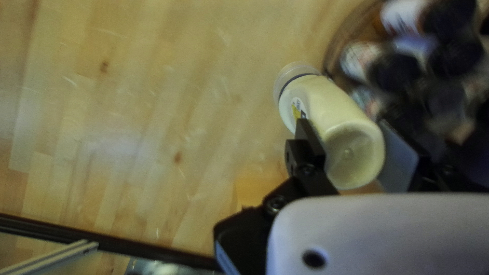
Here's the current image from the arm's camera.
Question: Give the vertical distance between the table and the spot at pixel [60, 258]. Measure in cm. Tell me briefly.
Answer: Relative to the table, the height of the spot at pixel [60, 258] is 6.3 cm.

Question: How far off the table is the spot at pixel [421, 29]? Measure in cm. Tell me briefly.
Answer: Measured up from the table, the spot at pixel [421, 29] is at 11.9 cm.

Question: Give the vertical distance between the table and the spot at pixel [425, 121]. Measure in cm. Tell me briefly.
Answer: The spot at pixel [425, 121] is 13.2 cm above the table.

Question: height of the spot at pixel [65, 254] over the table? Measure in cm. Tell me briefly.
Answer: The spot at pixel [65, 254] is 5.4 cm above the table.

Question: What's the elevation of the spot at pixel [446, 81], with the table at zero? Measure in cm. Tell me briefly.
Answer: Measured up from the table, the spot at pixel [446, 81] is at 12.9 cm.

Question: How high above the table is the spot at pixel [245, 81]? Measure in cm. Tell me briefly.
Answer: Relative to the table, the height of the spot at pixel [245, 81] is 0.0 cm.

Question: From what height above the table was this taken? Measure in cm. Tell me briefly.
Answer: The camera is 38.6 cm above the table.

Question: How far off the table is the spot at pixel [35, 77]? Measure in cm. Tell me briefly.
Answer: Measured up from the table, the spot at pixel [35, 77] is at 0.0 cm.

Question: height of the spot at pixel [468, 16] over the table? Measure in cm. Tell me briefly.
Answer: Measured up from the table, the spot at pixel [468, 16] is at 13.3 cm.

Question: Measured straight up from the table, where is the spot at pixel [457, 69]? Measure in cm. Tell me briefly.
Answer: Relative to the table, the height of the spot at pixel [457, 69] is 13.4 cm.

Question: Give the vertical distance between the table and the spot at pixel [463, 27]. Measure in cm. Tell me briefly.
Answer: The spot at pixel [463, 27] is 13.4 cm above the table.

